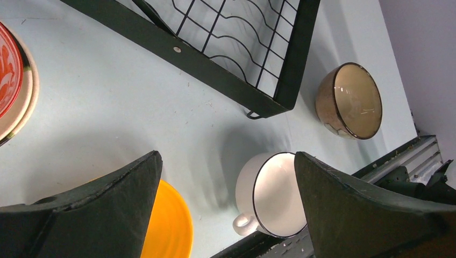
(1) Is the red-patterned bowl @ (12, 68) positioned to the left or right of the gripper in this frame?
Solution: The red-patterned bowl @ (12, 68)? left.
(2) whats the distance gripper tips -> the tan bowl @ (349, 100)
Solution: About 36.5 centimeters from the tan bowl @ (349, 100).
(3) Straight-line distance, gripper fingertips to the plate @ (168, 241)?
Solution: I'd put it at 14.4 centimeters.
(4) how far forward must the claw go to be level with the red-patterned bowl @ (12, 68)
Solution: 6.8 centimeters forward.
